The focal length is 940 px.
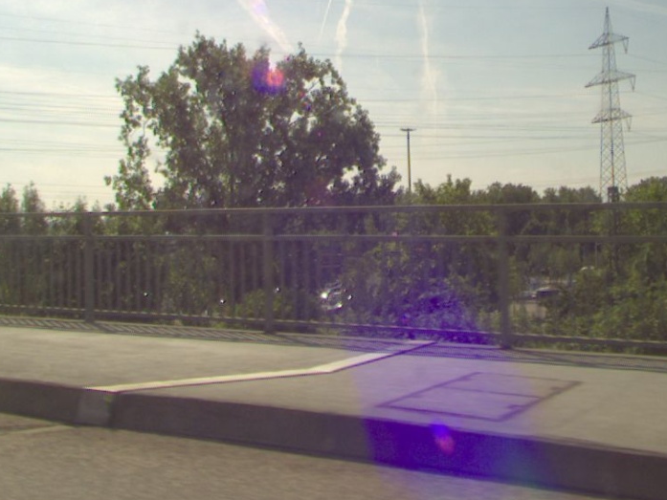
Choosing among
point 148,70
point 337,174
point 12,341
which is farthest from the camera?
point 337,174

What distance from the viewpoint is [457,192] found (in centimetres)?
5758

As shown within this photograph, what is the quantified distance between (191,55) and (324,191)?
1028 centimetres

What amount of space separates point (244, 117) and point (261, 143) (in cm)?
171

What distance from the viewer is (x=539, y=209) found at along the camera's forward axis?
793 cm

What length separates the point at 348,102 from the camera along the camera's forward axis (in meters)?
57.8

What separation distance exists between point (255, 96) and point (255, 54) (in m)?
2.52

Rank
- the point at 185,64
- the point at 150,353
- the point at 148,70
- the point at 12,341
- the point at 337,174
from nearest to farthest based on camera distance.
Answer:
the point at 150,353
the point at 12,341
the point at 185,64
the point at 148,70
the point at 337,174

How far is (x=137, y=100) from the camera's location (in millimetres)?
55882

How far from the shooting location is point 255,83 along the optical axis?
50.1 metres

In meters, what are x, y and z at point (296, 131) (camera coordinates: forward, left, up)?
(51.27, 2.06, 6.27)

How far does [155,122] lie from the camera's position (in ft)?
205

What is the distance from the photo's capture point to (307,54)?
5593 cm

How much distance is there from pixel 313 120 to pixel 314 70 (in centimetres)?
356

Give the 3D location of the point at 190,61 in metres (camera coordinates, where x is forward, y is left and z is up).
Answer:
(51.61, 7.92, 10.06)

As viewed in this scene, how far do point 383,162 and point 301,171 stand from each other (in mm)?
4620

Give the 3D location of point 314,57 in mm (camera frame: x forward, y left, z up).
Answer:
(55292, 1176, 11015)

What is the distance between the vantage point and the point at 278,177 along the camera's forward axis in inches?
2026

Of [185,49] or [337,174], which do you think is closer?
[185,49]

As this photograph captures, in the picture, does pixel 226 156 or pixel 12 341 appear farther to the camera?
pixel 226 156

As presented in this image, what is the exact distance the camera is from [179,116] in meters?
54.6

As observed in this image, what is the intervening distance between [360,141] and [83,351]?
46550 millimetres
